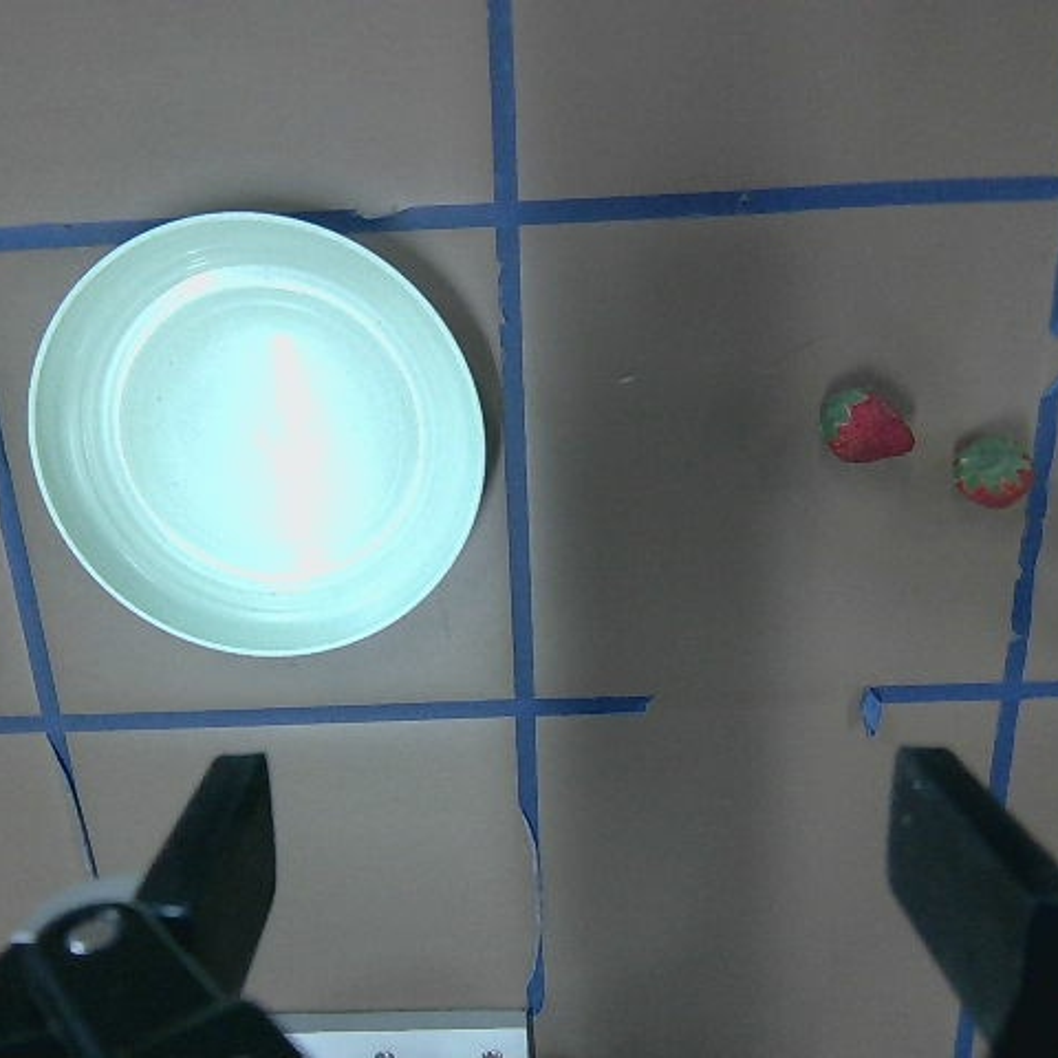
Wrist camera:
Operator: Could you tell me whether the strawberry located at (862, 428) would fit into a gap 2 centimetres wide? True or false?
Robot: False
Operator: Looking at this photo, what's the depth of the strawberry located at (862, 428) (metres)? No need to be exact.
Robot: Depth: 0.43 metres.
